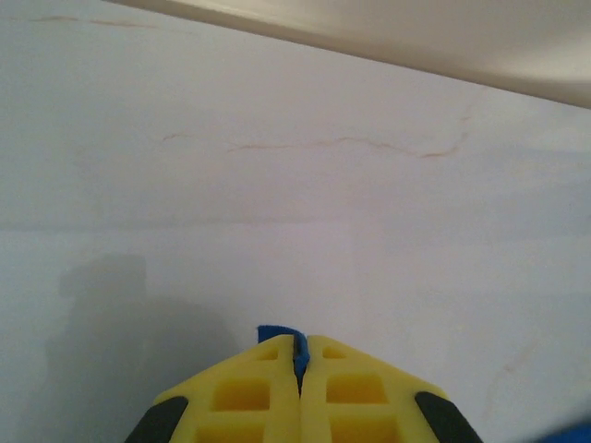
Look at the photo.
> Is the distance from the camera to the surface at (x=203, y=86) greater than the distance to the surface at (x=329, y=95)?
No
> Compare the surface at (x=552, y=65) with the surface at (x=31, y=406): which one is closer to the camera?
The surface at (x=31, y=406)
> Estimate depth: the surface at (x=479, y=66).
11.2 in
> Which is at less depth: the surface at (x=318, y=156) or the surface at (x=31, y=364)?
The surface at (x=31, y=364)
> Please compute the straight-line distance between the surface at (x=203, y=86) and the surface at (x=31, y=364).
5.8 in
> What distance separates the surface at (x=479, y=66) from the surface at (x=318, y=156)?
6.8 in
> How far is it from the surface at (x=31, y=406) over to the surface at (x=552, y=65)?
15.7 in
